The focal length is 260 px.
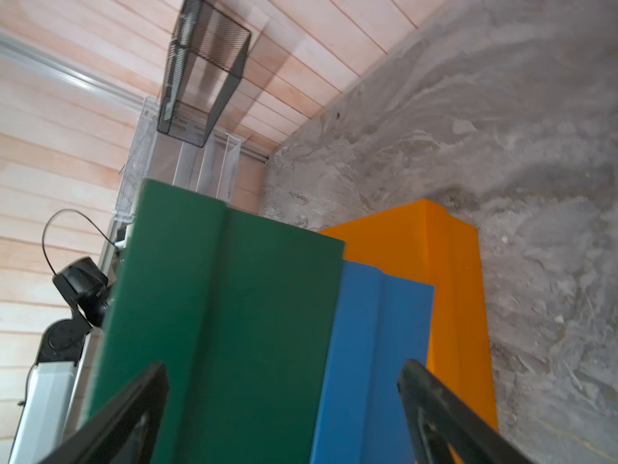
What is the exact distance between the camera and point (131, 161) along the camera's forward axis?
0.661 metres

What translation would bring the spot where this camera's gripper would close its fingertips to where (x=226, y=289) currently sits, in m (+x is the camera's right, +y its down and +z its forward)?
(-0.037, -0.021, 0.043)

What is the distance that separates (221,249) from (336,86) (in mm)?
664

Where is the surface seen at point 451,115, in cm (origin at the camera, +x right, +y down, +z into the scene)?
(21.6, -16.8, 41.8)

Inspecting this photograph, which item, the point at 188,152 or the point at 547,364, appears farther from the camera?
the point at 188,152

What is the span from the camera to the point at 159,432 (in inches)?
4.66

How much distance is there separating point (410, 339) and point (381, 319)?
0.133ft

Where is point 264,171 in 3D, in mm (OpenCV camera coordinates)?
(-178, -220, 1001)

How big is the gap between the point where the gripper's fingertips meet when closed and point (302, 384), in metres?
0.079

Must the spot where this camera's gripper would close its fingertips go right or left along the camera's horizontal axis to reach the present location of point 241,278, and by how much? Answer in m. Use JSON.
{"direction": "left", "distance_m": 0.030}

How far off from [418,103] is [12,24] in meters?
0.941

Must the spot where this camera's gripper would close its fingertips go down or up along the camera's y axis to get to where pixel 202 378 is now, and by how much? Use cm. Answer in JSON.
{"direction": "down", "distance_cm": 2.1}

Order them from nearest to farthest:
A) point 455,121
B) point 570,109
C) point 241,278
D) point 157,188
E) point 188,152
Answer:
1. point 157,188
2. point 241,278
3. point 570,109
4. point 455,121
5. point 188,152

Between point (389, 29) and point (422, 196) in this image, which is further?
point (389, 29)

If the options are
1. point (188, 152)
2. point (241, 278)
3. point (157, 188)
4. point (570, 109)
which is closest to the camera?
point (157, 188)

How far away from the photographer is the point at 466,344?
0.286 m

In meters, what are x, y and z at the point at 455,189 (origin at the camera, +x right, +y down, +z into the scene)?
(0.205, -0.056, 0.389)

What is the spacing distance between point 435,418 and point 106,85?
3.268ft

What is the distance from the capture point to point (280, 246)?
15.7cm

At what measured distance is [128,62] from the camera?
0.644 m

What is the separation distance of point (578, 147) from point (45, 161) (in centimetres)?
104.8

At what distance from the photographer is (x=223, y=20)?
505 millimetres

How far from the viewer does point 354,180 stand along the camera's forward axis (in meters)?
0.570

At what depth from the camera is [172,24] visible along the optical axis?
1.818 feet

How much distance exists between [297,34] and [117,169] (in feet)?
2.023

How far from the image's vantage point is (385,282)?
21.3 cm
